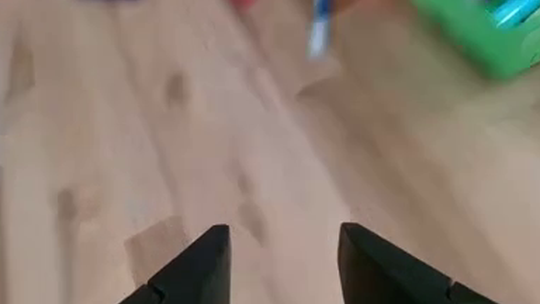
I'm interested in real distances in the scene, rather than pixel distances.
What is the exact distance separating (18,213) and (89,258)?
81 mm

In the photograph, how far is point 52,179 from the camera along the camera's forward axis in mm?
331

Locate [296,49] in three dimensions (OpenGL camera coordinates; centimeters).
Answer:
(1.8, 7.3, -33.0)

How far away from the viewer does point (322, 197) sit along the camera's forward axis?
26.4 centimetres

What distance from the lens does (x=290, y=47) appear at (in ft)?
1.095

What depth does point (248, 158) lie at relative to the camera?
11.53 inches

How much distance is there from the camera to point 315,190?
0.878 feet

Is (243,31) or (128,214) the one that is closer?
(128,214)

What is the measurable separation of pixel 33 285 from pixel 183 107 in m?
0.157

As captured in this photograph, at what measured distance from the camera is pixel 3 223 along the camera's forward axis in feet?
1.055

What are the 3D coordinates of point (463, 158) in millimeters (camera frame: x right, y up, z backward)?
(105, -4, -254)

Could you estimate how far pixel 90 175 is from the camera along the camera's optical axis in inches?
12.70

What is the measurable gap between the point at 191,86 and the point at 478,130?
196 mm

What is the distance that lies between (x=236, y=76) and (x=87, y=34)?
17.4 cm

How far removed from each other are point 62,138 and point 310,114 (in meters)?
0.197

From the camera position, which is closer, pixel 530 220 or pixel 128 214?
pixel 530 220

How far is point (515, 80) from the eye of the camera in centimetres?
27.0

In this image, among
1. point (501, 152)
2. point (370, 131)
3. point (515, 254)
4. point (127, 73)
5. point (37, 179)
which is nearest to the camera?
point (515, 254)

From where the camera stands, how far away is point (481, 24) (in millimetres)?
240

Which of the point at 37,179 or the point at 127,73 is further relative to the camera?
the point at 127,73

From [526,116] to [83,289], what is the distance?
278 millimetres

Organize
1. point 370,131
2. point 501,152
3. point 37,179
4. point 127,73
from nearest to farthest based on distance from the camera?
point 501,152 < point 370,131 < point 37,179 < point 127,73

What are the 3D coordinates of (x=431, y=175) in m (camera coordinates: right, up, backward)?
(0.088, -0.013, -0.254)
